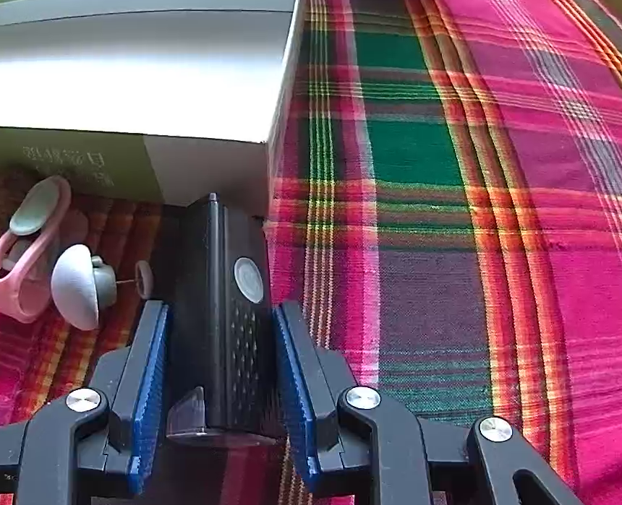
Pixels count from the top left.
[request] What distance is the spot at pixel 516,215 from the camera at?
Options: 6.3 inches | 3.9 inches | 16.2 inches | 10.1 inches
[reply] 6.3 inches
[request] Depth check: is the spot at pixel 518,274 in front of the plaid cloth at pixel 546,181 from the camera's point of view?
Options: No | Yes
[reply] Yes
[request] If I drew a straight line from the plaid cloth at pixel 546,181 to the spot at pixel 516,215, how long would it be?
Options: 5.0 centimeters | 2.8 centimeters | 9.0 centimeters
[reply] 2.8 centimeters
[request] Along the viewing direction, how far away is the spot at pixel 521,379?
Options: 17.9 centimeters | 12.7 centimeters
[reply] 12.7 centimeters
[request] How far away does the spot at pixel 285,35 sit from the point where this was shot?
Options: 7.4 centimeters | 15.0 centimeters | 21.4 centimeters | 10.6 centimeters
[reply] 21.4 centimeters
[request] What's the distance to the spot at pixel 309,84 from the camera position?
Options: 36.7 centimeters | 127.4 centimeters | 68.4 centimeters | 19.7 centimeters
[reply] 19.7 centimeters
